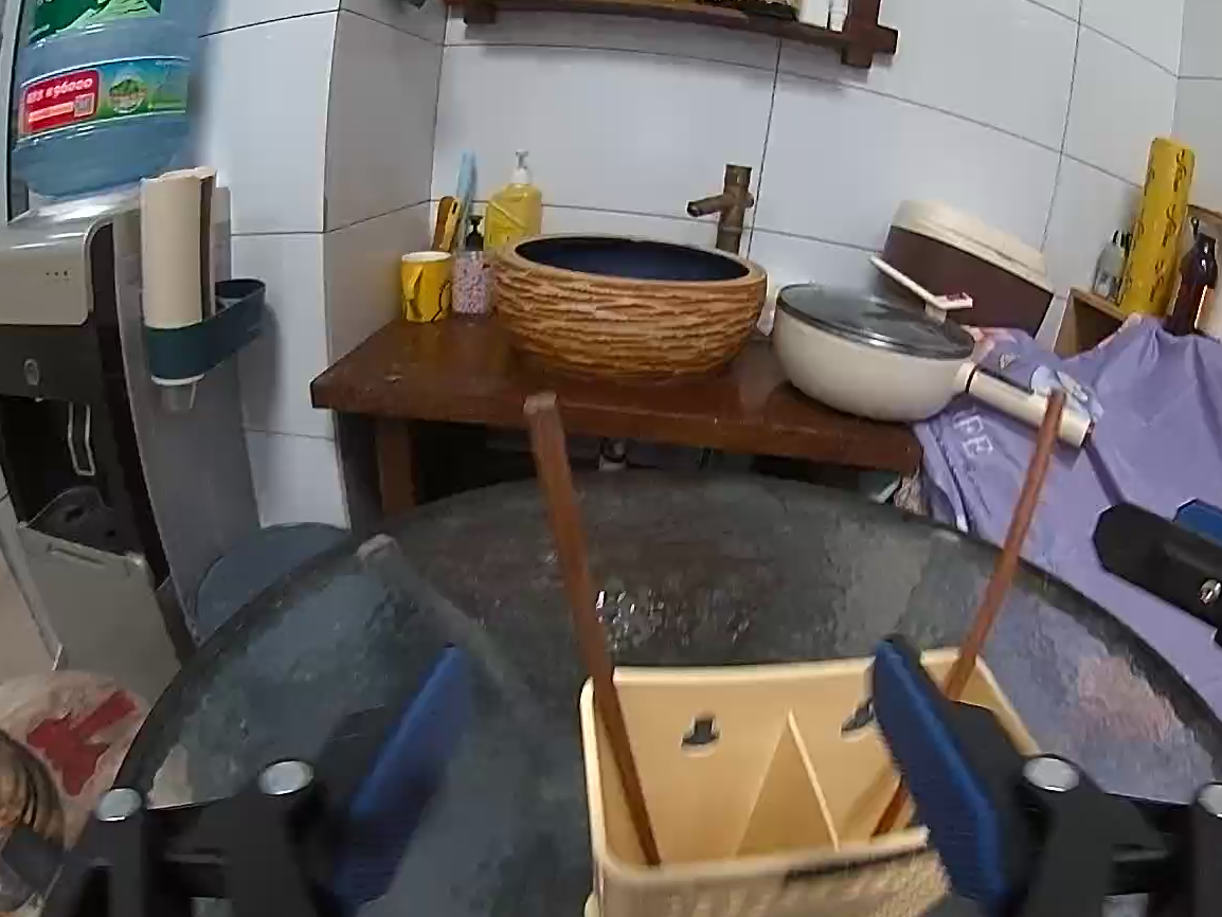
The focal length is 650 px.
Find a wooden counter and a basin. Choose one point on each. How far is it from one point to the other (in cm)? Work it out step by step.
Wooden counter: pixel (463, 378), depth ≈ 81.0 cm
Basin: pixel (631, 305), depth ≈ 74.3 cm
Difference across the image ≈ 23.6 cm
Depth difference = 81.0 - 74.3 = 6.7 cm
Distance = sqrt(difference across the image^2 + depth difference^2) = sqrt(23.6^2 + 6.7^2) = 24.5 cm
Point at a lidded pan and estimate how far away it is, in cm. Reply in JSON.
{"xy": [867, 354], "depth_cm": 75.8}
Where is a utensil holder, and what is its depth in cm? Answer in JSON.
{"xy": [756, 830], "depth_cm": 22.5}
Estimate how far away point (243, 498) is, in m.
0.857
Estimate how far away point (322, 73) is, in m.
0.615
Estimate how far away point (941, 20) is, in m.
0.911
